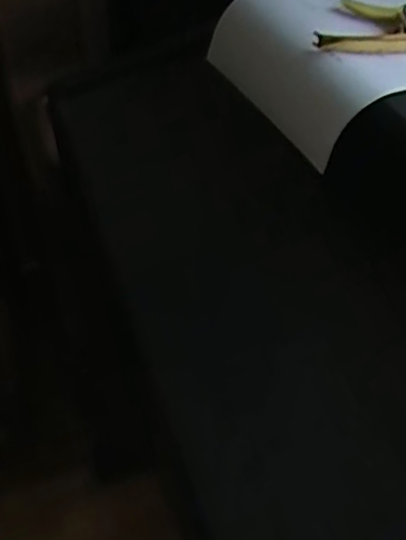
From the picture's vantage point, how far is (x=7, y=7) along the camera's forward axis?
40.81 inches

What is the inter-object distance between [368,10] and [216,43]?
154 millimetres

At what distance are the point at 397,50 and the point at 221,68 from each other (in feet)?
0.679

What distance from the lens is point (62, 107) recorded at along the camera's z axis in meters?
0.682

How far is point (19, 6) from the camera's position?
40.47 inches

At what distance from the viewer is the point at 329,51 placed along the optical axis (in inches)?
20.09

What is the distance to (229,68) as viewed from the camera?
0.663m

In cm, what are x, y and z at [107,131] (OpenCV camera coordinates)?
(-10.9, -15.8, 73.5)

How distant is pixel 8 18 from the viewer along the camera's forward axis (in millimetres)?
1058

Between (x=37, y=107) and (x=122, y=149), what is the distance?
0.519 feet

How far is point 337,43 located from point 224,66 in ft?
0.572

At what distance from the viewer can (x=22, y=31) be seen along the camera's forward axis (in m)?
1.077

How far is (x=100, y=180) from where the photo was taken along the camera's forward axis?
81.4cm

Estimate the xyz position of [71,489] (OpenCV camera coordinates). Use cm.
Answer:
(-23.1, 38.5, 115.7)

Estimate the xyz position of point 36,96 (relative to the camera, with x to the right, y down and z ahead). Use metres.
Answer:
(-0.227, -0.237, 0.869)

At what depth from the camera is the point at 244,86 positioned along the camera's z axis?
0.695m

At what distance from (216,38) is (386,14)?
6.41 inches

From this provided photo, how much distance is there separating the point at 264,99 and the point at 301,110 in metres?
0.056
